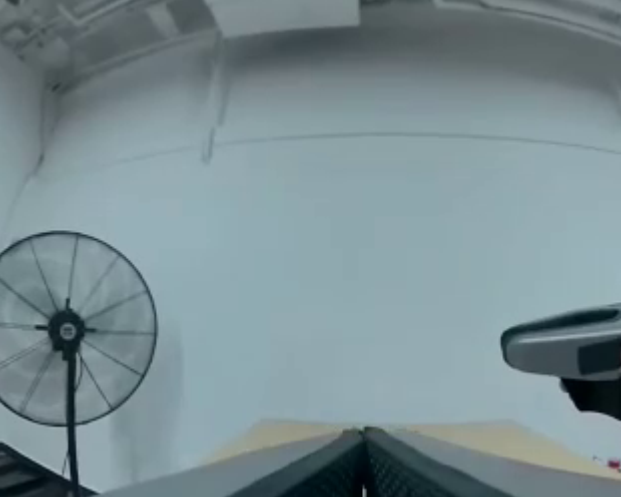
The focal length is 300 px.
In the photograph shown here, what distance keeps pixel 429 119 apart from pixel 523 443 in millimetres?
1568

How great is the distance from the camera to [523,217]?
1282 millimetres

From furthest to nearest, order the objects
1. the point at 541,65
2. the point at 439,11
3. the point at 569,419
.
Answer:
the point at 439,11 → the point at 541,65 → the point at 569,419

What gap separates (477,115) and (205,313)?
1.80 m

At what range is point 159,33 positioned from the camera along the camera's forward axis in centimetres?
202.9

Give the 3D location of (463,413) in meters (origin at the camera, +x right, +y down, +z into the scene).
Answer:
(0.654, 0.714, 1.088)

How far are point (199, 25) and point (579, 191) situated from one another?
2.76m

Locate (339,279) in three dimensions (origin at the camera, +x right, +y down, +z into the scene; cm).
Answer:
(13.1, 14.1, 136.7)

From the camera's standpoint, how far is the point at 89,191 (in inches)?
72.97

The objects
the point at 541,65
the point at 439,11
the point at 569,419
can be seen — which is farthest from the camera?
the point at 439,11

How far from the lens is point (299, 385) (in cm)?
126.4

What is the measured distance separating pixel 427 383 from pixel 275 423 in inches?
26.06

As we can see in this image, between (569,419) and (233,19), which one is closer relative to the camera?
(569,419)

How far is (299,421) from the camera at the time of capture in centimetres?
110.8

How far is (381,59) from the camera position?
1.72 meters

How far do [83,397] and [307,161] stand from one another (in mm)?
1528

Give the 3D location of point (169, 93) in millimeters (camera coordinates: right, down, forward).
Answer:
(-993, -1085, 1956)

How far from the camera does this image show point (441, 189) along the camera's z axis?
4.592 feet

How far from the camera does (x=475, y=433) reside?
2.737 ft

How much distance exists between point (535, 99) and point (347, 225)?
1.42 m

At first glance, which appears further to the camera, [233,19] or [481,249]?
[233,19]

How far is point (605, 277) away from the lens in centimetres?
110.9

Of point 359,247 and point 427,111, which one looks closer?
point 359,247
